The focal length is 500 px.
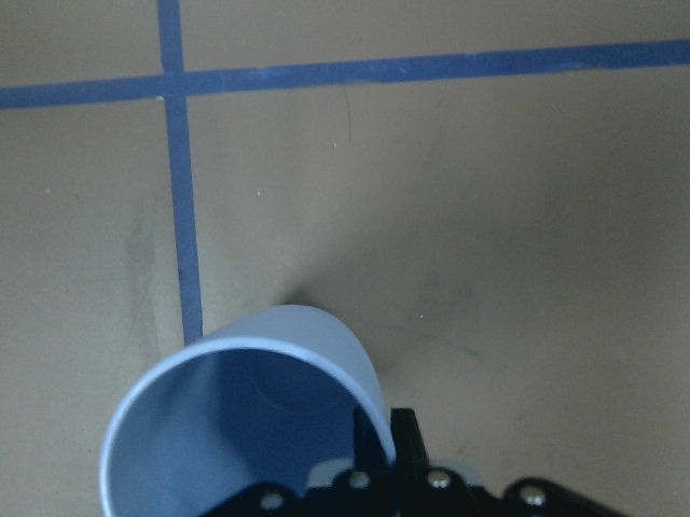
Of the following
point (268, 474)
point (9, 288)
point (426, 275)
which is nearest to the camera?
point (268, 474)

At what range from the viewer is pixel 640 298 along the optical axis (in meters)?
0.21

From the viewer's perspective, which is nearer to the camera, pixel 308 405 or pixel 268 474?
pixel 268 474

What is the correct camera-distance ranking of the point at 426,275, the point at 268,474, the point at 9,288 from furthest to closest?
the point at 9,288, the point at 426,275, the point at 268,474

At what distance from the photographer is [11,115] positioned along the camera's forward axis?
23.1 centimetres

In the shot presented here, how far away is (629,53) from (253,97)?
0.513 ft

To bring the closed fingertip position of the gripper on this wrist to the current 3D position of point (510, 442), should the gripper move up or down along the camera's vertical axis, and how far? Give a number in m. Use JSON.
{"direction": "down", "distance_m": 0.026}

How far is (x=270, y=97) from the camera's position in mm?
218

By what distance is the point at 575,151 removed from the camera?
0.682 feet

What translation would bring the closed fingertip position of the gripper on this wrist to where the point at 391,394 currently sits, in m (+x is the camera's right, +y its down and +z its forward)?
(0.008, 0.005, 0.071)

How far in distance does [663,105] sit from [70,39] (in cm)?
25.7

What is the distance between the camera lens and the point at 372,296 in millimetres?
225

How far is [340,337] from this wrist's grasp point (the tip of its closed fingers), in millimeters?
47

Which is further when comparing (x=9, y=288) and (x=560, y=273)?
(x=9, y=288)

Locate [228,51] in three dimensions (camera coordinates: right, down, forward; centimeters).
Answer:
(-5.4, -8.9, 21.7)

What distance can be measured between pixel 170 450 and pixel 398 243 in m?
0.12

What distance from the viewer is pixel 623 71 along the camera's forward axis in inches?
7.93

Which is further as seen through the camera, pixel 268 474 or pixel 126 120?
pixel 126 120

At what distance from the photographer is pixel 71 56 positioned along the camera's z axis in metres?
0.22

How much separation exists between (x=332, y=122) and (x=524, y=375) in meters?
0.14

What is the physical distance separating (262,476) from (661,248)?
18.9 centimetres

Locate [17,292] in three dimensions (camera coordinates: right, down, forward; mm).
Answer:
(-164, 18, 244)

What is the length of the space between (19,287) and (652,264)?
29.2cm

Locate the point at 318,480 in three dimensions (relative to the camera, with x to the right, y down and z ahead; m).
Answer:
(-0.008, 0.055, 0.122)

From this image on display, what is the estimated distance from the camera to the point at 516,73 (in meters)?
0.21

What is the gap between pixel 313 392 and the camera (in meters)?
0.23

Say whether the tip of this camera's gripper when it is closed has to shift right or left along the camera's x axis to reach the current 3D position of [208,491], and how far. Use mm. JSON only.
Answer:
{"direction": "left", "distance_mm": 61}
